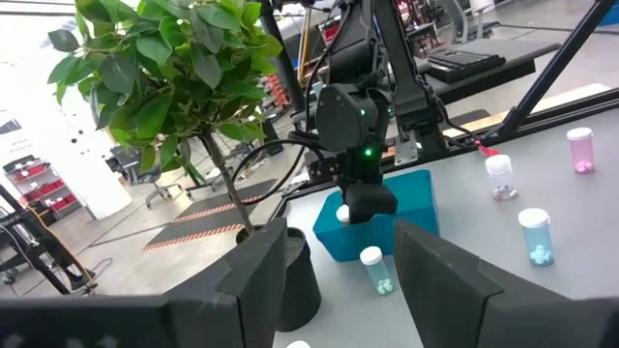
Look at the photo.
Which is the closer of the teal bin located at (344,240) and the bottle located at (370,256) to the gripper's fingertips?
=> the bottle
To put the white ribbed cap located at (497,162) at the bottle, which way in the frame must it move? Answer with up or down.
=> down
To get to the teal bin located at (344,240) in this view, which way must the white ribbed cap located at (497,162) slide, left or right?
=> left
